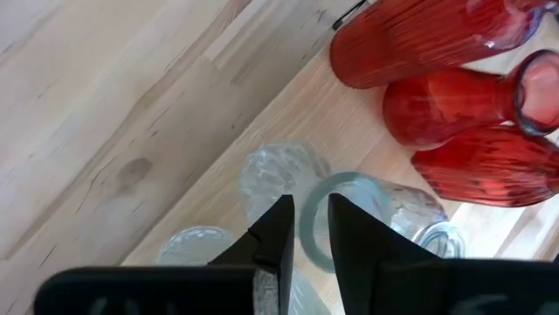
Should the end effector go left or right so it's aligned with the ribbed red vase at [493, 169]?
right
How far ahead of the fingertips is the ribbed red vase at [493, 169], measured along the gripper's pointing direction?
82 mm
